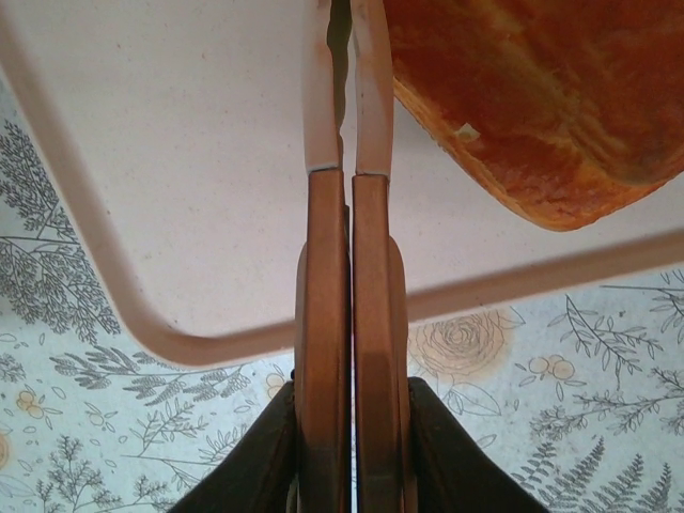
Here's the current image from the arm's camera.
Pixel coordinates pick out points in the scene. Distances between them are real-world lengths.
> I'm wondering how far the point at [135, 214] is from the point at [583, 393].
21 centimetres
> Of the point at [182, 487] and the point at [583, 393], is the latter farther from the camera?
no
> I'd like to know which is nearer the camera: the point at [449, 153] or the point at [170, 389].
the point at [449, 153]
